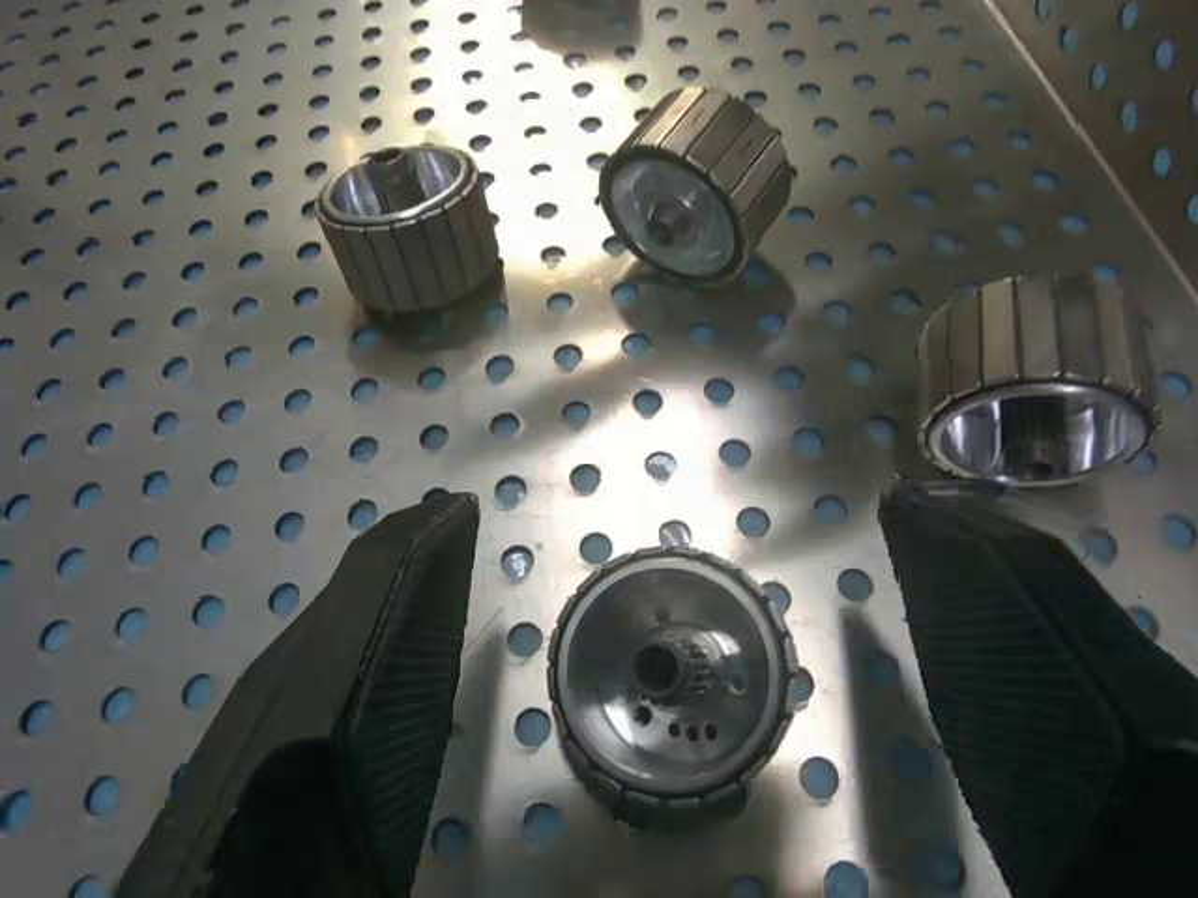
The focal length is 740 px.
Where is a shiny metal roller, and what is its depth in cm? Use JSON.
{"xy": [1037, 384], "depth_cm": 11.1}
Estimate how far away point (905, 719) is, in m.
0.118
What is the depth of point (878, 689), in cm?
12.1
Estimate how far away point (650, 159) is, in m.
0.142
